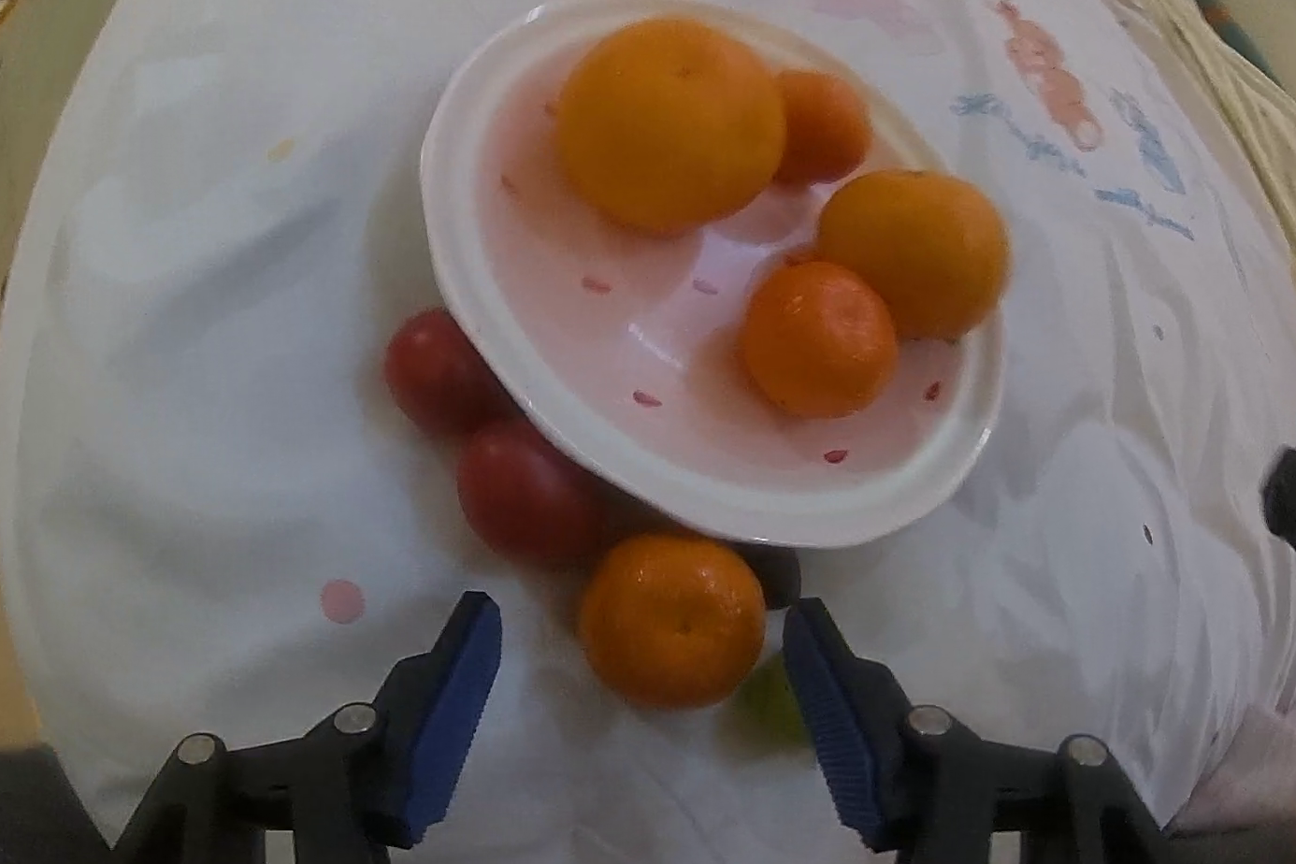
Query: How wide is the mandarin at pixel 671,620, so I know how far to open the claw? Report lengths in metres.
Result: 0.043 metres
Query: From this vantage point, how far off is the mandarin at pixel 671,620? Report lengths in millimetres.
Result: 118 millimetres
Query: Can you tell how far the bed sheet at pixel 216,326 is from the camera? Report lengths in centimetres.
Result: 11.2 centimetres
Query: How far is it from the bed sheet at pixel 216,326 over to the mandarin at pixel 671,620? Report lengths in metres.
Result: 0.130 metres
